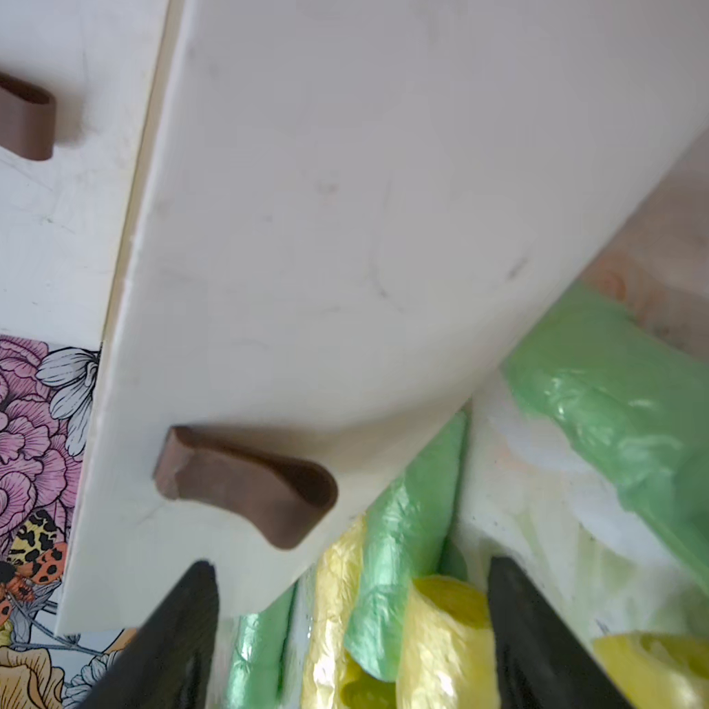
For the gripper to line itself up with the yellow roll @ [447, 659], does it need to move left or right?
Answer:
right
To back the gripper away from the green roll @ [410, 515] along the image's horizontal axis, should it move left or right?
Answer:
left
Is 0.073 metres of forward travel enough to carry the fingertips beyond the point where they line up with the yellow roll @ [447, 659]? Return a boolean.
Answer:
true
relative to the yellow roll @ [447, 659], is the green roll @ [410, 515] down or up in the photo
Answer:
up
